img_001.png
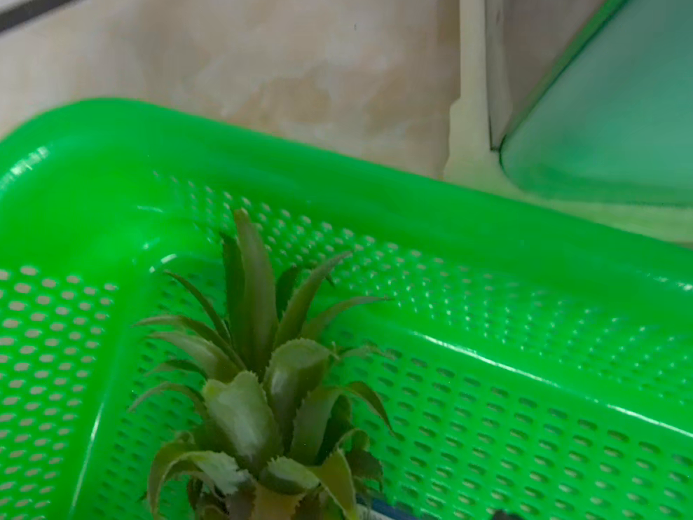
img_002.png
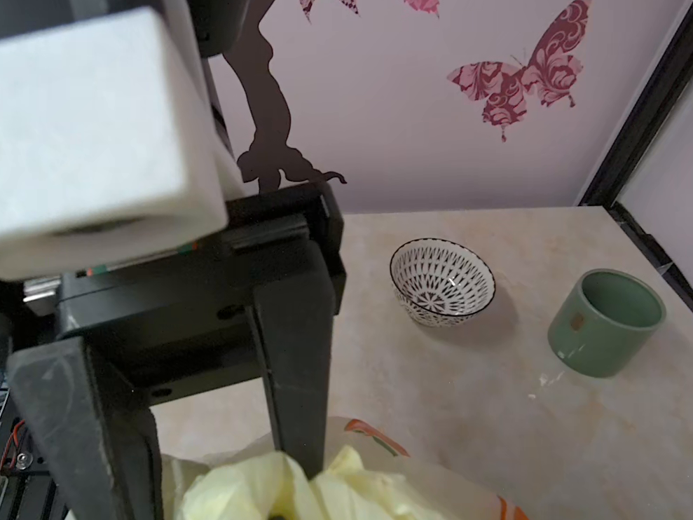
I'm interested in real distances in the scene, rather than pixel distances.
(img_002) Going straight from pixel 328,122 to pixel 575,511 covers 50.5 cm.
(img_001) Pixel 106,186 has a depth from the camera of 17.5 cm.
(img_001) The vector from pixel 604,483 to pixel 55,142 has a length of 25.3 cm.
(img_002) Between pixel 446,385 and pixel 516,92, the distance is 39.5 cm.
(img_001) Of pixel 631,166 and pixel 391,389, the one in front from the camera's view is pixel 631,166.
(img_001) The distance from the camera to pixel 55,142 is 15.2 cm.
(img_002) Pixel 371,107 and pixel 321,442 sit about 60.6 cm from each other.
